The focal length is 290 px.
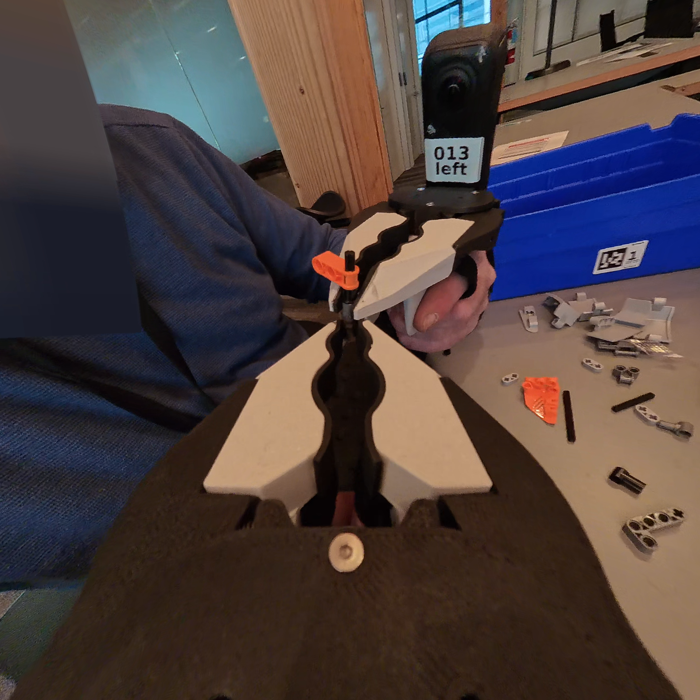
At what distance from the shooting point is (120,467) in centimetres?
21.4

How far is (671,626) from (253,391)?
0.224 metres

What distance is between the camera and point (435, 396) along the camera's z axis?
8.7 cm

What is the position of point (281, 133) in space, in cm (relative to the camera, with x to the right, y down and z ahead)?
(-14.2, -44.7, 60.7)

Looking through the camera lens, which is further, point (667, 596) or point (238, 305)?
point (238, 305)

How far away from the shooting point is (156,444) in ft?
0.764

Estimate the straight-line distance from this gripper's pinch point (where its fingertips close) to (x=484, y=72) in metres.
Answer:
0.156

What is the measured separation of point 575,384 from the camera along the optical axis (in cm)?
24.8

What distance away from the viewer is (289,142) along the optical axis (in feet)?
2.011

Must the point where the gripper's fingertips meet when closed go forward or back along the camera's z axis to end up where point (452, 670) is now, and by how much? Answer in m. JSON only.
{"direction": "back", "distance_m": 0.114}

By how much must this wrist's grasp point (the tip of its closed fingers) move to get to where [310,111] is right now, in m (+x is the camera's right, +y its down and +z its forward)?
(-0.075, -0.438, 0.406)

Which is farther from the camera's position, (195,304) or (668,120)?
(668,120)

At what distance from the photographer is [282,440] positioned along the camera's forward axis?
7.3 centimetres

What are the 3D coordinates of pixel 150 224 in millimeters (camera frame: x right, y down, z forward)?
(-167, -105, 246)

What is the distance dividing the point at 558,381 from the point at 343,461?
0.196 m

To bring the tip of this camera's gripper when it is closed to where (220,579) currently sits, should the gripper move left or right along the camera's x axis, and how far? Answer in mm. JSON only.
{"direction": "left", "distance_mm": 21}

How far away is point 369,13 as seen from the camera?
350.3 centimetres

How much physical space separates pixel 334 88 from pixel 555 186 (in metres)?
0.409

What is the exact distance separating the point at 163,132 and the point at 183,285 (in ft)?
0.506

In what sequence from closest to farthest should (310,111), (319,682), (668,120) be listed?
(319,682), (310,111), (668,120)

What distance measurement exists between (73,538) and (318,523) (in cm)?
16.5

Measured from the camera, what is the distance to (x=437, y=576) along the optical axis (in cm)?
4.7

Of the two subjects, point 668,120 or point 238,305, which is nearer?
point 238,305

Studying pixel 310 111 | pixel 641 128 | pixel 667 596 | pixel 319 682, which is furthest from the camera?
pixel 310 111

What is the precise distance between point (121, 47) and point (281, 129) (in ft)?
11.859

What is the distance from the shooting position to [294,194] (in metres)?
2.964

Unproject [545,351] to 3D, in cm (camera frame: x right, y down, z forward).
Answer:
(18.8, 0.2, 28.2)
